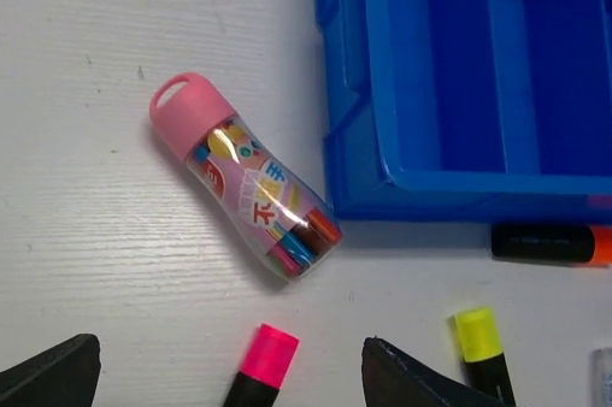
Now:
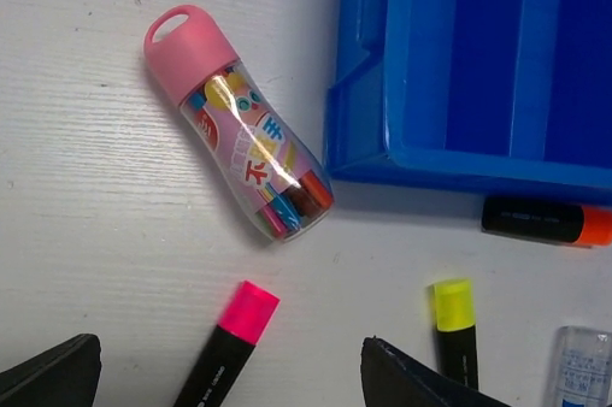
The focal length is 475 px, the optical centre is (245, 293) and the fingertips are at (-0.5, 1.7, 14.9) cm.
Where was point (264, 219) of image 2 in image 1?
[275, 259]
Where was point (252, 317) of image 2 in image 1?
[273, 360]
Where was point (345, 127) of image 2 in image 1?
[344, 167]
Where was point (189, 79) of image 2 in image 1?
[192, 134]
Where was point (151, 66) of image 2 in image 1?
[156, 129]
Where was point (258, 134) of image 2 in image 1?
[262, 177]
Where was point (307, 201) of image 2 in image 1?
[316, 237]
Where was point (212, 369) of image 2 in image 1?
out of view
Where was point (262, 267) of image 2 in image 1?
[278, 311]
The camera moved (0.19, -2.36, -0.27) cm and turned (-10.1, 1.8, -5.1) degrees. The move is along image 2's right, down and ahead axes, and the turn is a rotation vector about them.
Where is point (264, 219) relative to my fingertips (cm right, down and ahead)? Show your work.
Match in image 1: (275, 259)
Lens distortion: small
Without the rotation = (275, 259) rotated by (10.1, -1.8, 5.1) degrees = (267, 175)
Parallax in y = 175 − 219 = -44 px
Pixels from centre = 175 − 293 = -118 px
Depth = (focal length × move down − pixels from centre × move ahead) ÷ parallax = (475 × (-2.36) − (-118) × (-0.27)) ÷ (-44) = (-1121 − 31.86) ÷ (-44) = -1152.86 ÷ (-44) = 26.2 cm
Right of the camera = (x − centre x) × depth ÷ focal length = (264 − 245) × 26.2 ÷ 475 = 1.0 cm
Down from the camera = (y − centre y) × depth ÷ focal length = (219 − 293) × 26.2 ÷ 475 = -4.1 cm
Offset = (right, down, depth) − fingertips = (1.0, -4.1, 26.2) − (-0.5, 1.7, 14.9) = (1.5, -5.8, 11.3) cm
Between the fingers? no
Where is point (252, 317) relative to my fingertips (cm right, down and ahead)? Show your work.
Match in image 1: (273, 360)
Lens distortion: small
Without the rotation = (273, 360) rotated by (10.1, -1.8, 5.1) degrees = (256, 277)
Parallax in y = 277 − 317 = -40 px
Pixels from centre = 277 − 293 = -16 px
Depth = (focal length × move down − pixels from centre × move ahead) ÷ parallax = (475 × (-2.36) − (-16) × (-0.27)) ÷ (-40) = (-1121 − 4.32) ÷ (-40) = -1125.32 ÷ (-40) = 28.1 cm
Right of the camera = (x − centre x) × depth ÷ focal length = (252 − 245) × 28.1 ÷ 475 = 0.4 cm
Down from the camera = (y − centre y) × depth ÷ focal length = (317 − 293) × 28.1 ÷ 475 = 1.4 cm
Offset = (right, down, depth) − fingertips = (0.4, 1.4, 28.1) − (-0.5, 1.7, 14.9) = (0.9, -0.3, 13.2) cm
Between the fingers? no
